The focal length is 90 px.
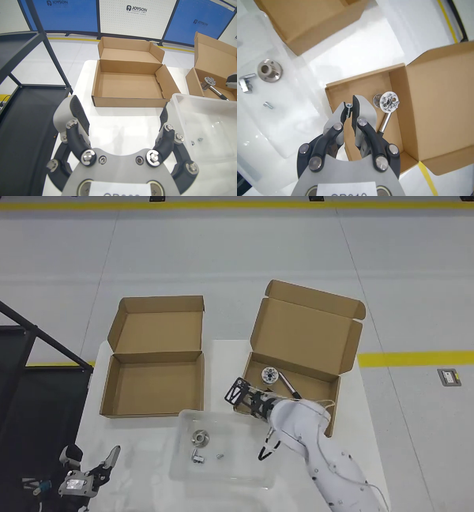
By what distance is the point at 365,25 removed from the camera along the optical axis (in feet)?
0.87

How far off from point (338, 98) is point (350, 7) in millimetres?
221

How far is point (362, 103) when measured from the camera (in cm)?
10.3

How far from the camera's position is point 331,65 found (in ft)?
0.83

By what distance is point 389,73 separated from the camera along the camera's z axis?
293 millimetres

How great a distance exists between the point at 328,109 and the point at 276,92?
14.1 cm

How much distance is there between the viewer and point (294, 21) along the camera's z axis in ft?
0.72

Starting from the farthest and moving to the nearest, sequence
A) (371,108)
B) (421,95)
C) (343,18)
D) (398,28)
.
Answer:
(398,28), (421,95), (343,18), (371,108)

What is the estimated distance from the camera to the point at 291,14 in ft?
0.70

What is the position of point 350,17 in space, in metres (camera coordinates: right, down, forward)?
(-0.009, -0.205, 0.213)

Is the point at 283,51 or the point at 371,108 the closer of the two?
the point at 371,108

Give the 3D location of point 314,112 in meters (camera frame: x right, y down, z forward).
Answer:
(-0.110, 0.041, 0.254)

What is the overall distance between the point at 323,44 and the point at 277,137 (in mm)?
282

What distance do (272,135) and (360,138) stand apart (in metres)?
0.27

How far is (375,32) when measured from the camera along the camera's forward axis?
275 mm

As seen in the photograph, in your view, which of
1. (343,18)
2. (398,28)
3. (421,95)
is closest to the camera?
(343,18)

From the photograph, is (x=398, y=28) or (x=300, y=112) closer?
(x=300, y=112)

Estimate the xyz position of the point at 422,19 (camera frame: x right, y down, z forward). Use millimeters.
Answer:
(291, -336, 340)

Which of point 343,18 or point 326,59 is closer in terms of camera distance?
point 343,18

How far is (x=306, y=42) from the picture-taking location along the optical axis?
0.20 metres

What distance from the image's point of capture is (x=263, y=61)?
0.682ft

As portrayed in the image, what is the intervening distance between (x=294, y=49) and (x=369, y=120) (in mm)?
217

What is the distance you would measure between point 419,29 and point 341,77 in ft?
1.26
